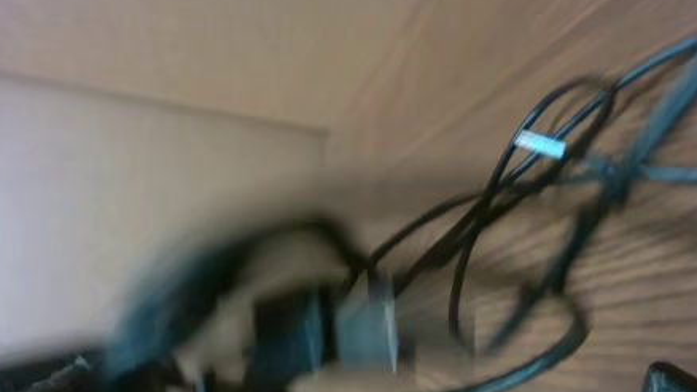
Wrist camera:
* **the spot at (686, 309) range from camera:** 19.1 cm
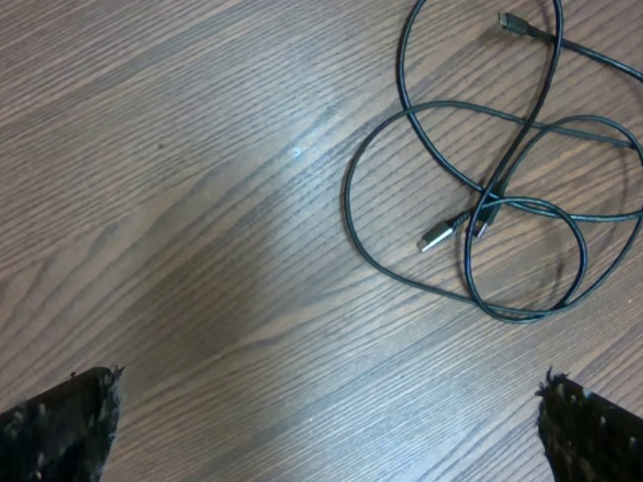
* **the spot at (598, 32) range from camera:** 34.0 cm
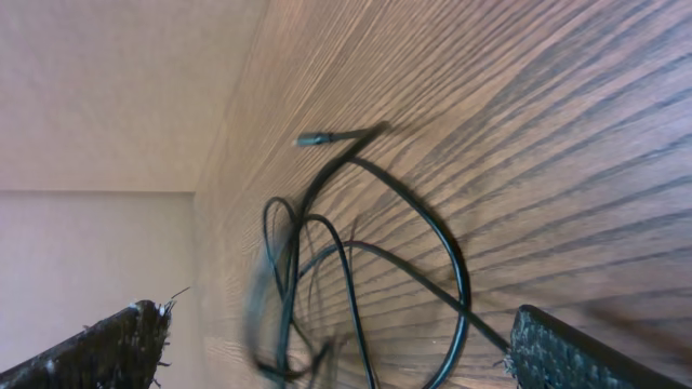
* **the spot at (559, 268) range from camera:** 12.5 cm
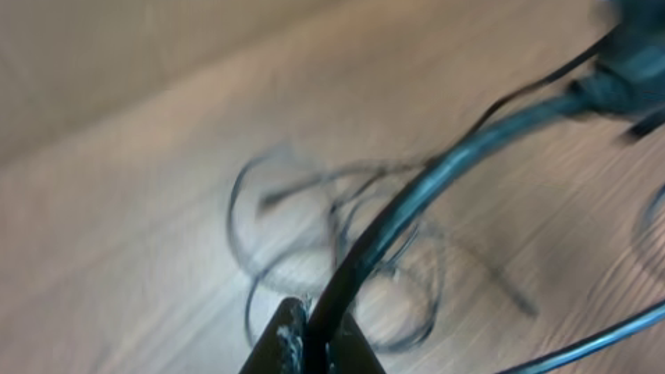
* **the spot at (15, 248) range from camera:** 48.6 cm
